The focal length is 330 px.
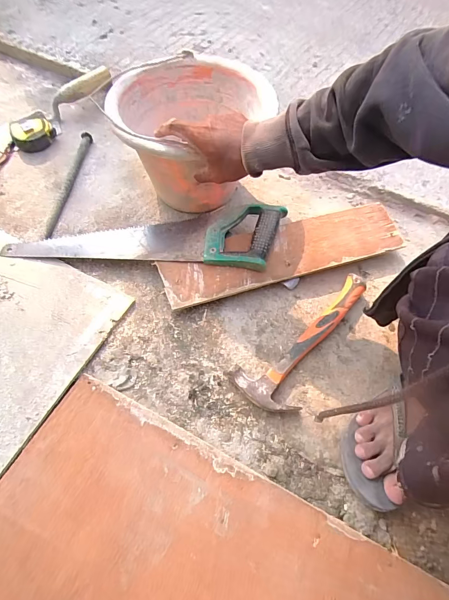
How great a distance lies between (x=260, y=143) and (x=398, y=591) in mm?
514

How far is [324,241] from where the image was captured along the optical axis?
0.559 meters

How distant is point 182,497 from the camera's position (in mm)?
381

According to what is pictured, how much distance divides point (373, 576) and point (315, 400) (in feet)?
0.644

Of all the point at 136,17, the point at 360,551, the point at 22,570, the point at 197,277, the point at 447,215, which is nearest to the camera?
the point at 22,570

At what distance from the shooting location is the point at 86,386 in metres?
0.441

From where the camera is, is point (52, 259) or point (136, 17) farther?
point (136, 17)

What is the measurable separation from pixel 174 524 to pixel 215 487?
2.36 inches

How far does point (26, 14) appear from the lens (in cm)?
85.4

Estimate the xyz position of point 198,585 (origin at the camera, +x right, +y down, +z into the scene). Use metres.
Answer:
(-0.028, 0.299, 0.338)

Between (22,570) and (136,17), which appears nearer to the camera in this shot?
(22,570)

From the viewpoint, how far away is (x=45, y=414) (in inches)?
16.47

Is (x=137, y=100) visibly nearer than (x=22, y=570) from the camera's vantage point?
No

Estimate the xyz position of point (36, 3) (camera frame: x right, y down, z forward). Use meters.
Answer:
(-0.483, -0.757, 0.880)

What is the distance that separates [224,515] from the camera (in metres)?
0.375

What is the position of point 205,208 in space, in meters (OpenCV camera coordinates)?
(-0.035, -0.162, 0.602)

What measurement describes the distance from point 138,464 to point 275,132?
0.423 meters

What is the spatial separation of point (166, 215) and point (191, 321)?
217 mm

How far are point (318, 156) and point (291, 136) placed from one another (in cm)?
3.7

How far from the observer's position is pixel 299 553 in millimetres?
364

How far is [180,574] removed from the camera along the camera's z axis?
0.342m

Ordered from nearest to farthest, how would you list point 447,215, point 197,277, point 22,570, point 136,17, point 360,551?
point 22,570 < point 360,551 < point 197,277 < point 447,215 < point 136,17

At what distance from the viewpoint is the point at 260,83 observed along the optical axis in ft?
1.834
